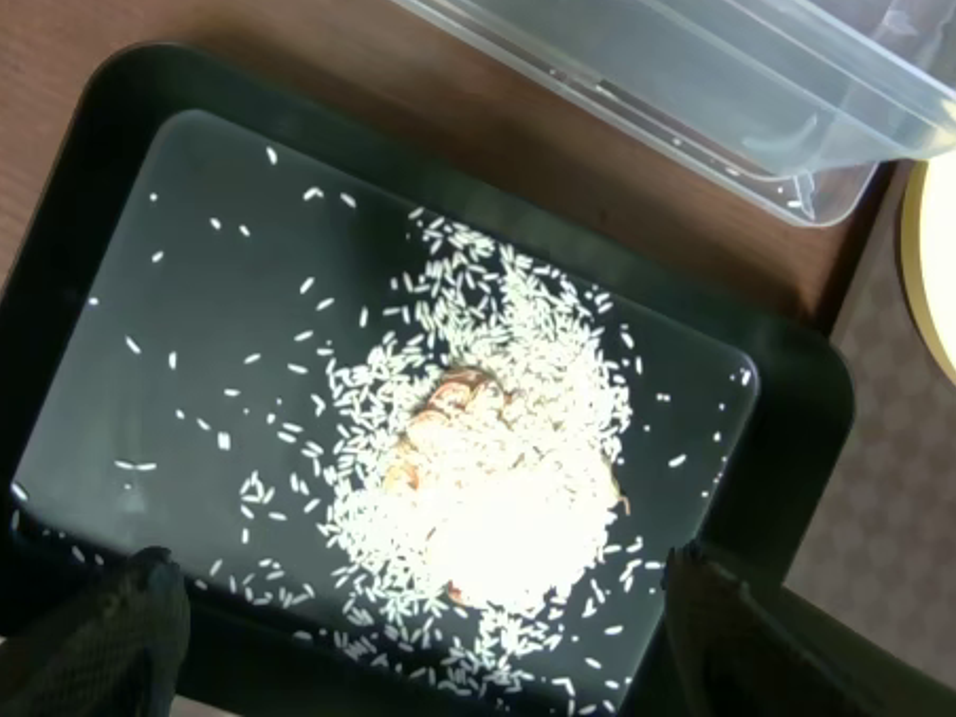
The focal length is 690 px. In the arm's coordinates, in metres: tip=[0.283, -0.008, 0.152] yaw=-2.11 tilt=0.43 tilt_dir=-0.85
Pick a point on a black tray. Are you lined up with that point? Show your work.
Black tray: at (176, 123)
Spot straight below the gripper: (355, 409)
Error right in the image ≈ -0.063 m
Error up in the image ≈ 0.101 m
Image right, in the arm's axes = (cos(yaw), sin(yaw)) = (cos(-2.11), sin(-2.11)) = (-0.513, -0.858)
Image up, in the arm's axes = (-sin(yaw), cos(yaw)) = (0.858, -0.513)
Move = error right * image right + error up * image up = -0.063 * (-0.513, -0.858) + 0.101 * (0.858, -0.513) = (0.119, 0.002) m
New position = tip + move = (0.283, -0.008) + (0.119, 0.002) = (0.402, -0.006) m
Distance to move = sqrt(0.119^2 + 0.002^2) = 0.119 m
Lined up (within 0.02 m)? 0.119 >= 0.02, so no
